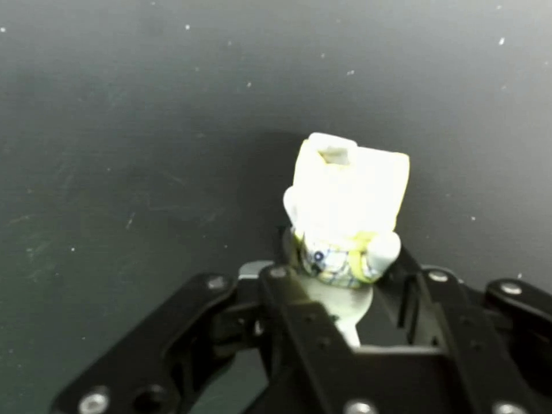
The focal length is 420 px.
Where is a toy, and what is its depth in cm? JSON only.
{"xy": [350, 196], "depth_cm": 14.7}
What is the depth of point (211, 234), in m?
0.18
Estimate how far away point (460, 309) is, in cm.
10.3
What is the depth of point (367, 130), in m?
0.17
